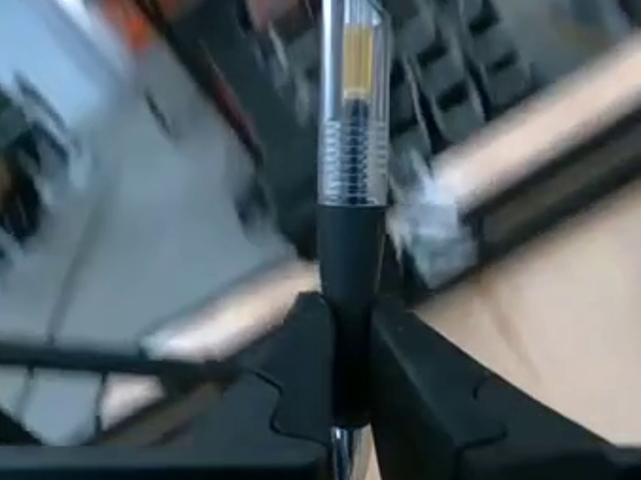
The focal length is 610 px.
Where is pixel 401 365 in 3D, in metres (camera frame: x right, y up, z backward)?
(0.010, -0.016, -0.077)

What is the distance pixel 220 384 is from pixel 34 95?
4983 millimetres

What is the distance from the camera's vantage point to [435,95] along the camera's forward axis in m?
2.021

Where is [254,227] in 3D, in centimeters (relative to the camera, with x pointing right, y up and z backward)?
(-29.3, 5.5, -264.9)

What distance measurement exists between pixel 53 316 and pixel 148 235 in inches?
26.46

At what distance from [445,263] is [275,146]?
0.168 m

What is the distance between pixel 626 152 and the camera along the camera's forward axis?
49.0cm

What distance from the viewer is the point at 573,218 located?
49.2cm

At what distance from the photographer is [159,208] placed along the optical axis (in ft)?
11.441

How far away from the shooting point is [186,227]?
3.080m

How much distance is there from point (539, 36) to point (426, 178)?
2.095 metres

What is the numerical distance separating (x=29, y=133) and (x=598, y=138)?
5013 millimetres

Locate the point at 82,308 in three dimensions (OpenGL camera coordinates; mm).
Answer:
(-1226, -353, -3075)

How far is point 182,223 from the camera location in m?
3.133

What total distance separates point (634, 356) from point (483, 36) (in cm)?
177.5

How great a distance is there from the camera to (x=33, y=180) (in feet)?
15.766

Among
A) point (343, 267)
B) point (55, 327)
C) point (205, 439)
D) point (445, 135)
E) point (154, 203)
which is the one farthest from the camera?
point (154, 203)

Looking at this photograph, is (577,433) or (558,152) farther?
(558,152)

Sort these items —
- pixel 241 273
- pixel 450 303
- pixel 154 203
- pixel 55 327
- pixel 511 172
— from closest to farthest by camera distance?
pixel 450 303
pixel 511 172
pixel 241 273
pixel 55 327
pixel 154 203

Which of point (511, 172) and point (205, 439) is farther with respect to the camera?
point (511, 172)

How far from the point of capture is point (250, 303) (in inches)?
26.00

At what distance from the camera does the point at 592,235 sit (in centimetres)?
46.9

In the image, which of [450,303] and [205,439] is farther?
[450,303]
